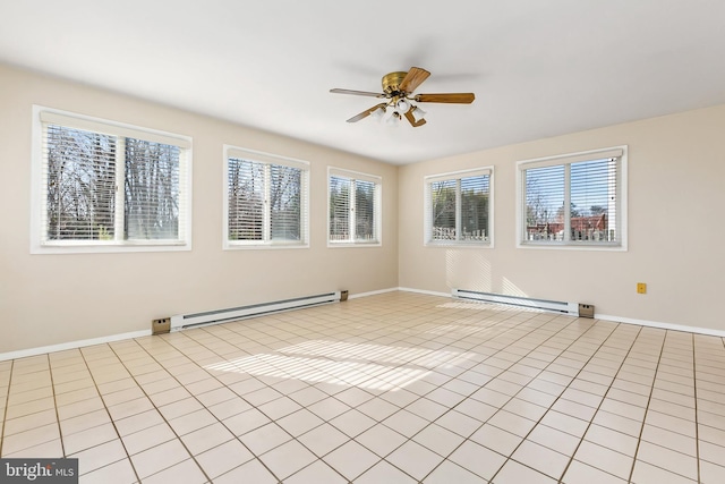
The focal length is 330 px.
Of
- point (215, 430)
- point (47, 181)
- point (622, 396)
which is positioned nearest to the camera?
point (215, 430)

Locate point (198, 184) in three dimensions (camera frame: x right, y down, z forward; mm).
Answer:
(-2127, -751, 4297)

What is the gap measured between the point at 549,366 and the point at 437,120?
3.15 metres

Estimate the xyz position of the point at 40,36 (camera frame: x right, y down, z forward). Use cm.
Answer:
(-255, -162, 262)

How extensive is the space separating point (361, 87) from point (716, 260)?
184 inches

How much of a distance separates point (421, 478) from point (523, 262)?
4.62 m

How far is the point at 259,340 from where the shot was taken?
372 centimetres

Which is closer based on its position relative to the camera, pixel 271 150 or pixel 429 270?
pixel 271 150

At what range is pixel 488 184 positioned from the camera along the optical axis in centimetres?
589

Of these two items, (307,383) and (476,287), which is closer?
(307,383)

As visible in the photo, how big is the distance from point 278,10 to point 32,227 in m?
3.10

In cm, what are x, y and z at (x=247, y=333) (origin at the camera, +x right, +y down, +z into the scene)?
(-139, 111, 399)

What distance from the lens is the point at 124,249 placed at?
3709mm

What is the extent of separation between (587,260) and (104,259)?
245 inches

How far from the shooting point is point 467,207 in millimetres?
6230

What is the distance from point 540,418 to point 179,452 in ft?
7.09

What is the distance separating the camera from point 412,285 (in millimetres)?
7051

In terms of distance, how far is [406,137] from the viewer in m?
5.15

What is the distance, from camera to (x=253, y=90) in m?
3.54

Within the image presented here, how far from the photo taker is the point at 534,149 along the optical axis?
5.34 m

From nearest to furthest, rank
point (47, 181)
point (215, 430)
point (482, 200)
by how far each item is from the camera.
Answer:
point (215, 430), point (47, 181), point (482, 200)

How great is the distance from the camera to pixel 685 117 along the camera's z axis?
4.14m

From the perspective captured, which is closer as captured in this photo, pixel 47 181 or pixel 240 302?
pixel 47 181
